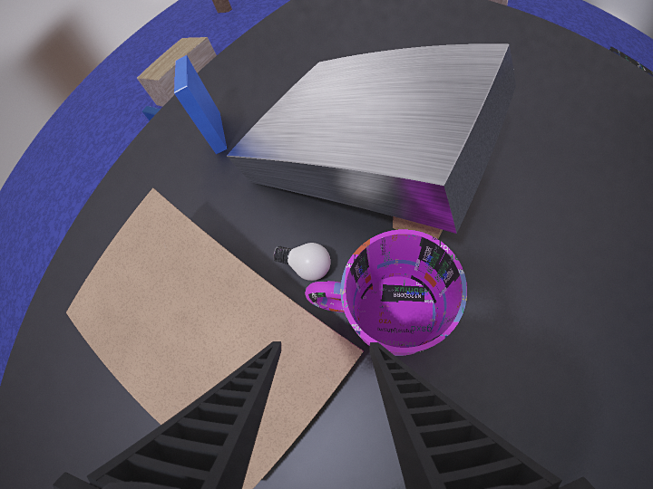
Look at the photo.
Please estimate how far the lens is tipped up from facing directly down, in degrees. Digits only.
25

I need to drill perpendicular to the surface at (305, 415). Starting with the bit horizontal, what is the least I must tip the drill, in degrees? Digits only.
77

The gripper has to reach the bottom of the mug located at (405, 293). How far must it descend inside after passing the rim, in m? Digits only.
0.076

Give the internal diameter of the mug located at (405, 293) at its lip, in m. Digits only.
0.065

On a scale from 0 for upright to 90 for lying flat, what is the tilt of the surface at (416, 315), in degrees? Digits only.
90

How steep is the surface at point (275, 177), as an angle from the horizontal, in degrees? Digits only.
90

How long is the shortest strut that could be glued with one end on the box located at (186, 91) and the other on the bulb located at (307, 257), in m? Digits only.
0.161

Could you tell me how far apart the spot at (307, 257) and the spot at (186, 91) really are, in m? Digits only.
0.203

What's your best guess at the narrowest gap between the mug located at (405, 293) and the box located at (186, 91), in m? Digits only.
0.220

